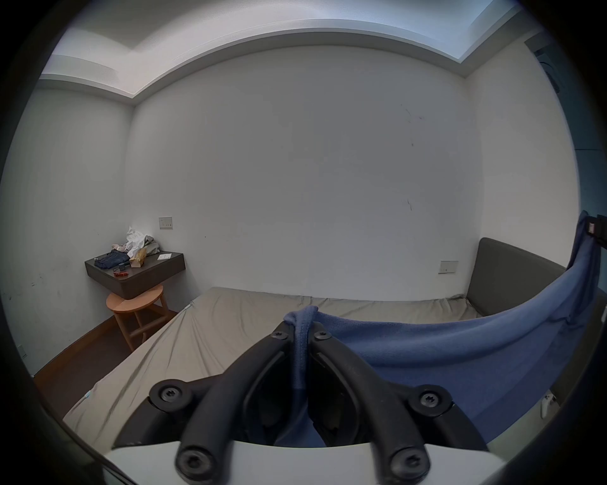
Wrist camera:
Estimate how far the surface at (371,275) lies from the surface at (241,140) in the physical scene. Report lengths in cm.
~122.7 centimeters

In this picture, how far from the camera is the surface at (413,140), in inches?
~34.3 inches

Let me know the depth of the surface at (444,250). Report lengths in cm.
~98.8 centimeters

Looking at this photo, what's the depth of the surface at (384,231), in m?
~1.024 meters

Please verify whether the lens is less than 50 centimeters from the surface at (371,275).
no

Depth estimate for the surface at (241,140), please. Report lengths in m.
~1.013 meters

